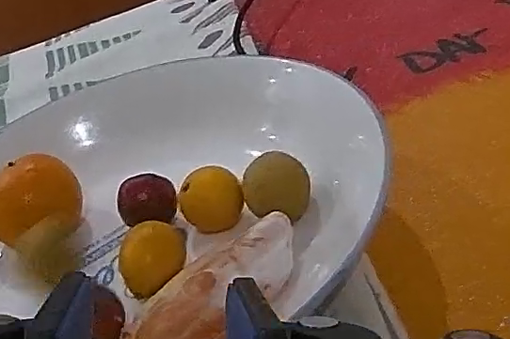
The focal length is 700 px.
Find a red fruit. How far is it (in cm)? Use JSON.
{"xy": [146, 198], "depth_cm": 27.5}
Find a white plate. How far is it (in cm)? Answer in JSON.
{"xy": [325, 104], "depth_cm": 26.9}
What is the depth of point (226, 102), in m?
0.312
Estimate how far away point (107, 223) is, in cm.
30.3
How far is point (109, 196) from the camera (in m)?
0.318
